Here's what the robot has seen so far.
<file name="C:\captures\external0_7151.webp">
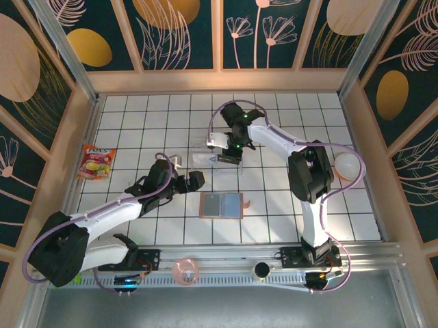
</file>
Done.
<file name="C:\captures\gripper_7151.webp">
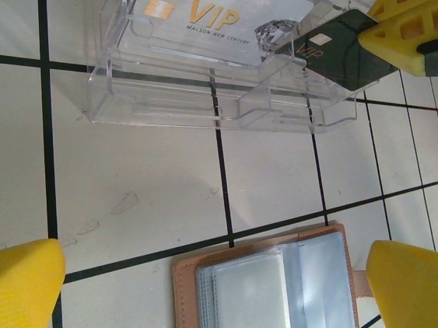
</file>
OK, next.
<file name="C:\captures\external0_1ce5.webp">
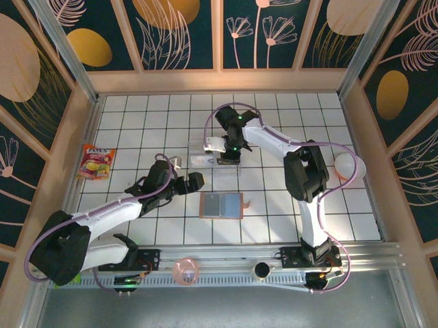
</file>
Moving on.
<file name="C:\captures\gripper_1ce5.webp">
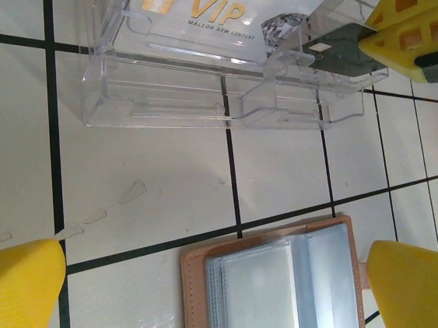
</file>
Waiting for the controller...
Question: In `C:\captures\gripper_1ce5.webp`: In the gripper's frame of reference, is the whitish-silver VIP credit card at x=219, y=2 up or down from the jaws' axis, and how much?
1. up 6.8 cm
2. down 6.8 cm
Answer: 1.

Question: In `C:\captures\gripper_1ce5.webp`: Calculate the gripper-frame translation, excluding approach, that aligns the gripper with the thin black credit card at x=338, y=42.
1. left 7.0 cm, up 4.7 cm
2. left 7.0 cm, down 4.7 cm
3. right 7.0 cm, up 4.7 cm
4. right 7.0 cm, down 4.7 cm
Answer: 3.

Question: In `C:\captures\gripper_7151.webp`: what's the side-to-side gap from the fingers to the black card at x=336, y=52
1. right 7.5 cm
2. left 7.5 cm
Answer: 1.

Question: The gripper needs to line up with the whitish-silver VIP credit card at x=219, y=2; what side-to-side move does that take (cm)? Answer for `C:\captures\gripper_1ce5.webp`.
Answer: right 0.2 cm

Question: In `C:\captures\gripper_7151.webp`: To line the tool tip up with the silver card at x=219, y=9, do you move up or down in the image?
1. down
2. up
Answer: 2.

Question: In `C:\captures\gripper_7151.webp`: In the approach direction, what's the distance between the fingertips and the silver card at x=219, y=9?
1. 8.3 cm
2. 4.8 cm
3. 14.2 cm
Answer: 1.

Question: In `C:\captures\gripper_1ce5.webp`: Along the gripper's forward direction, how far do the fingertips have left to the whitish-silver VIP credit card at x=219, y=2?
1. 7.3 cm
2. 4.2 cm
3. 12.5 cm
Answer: 1.

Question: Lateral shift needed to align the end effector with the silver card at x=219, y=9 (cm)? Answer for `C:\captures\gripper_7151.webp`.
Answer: right 0.2 cm

